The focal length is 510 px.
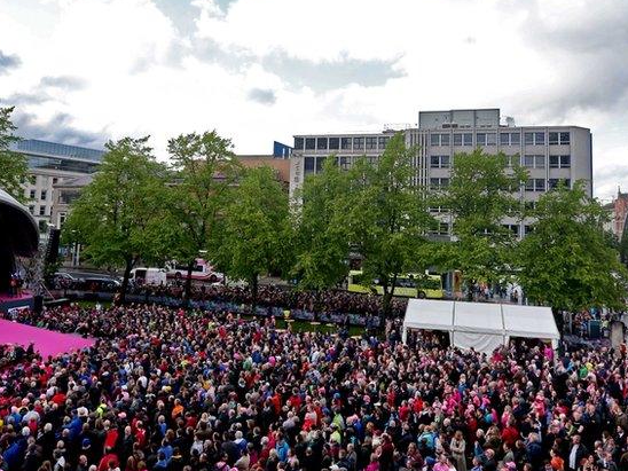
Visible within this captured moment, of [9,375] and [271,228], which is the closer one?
[9,375]

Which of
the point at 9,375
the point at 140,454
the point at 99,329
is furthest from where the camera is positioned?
the point at 99,329

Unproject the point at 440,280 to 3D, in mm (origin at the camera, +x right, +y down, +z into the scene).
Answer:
(8553, 3014, 34957)

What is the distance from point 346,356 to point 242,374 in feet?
14.5

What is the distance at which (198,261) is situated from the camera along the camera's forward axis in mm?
50148

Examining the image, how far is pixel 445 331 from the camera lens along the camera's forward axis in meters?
23.9

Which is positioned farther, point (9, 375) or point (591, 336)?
point (591, 336)

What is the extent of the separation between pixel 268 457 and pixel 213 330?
40.4 ft

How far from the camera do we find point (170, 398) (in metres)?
12.8

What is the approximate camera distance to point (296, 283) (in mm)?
40397

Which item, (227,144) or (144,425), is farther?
(227,144)

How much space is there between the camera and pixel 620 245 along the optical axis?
76994 millimetres

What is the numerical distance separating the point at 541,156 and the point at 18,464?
57089mm

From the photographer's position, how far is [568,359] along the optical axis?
19329mm

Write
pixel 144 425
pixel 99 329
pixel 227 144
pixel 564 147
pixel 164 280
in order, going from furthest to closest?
pixel 564 147
pixel 164 280
pixel 227 144
pixel 99 329
pixel 144 425

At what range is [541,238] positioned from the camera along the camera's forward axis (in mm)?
26931

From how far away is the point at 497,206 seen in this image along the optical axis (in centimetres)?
2923

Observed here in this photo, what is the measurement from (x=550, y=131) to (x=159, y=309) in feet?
155

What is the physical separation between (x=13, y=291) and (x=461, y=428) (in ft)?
102

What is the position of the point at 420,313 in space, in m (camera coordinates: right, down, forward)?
(4.92, 3.62, 24.04)

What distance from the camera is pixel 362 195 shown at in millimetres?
28737

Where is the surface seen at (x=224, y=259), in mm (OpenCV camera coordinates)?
(-5937, 1567, 33499)

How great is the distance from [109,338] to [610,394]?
62.7 ft
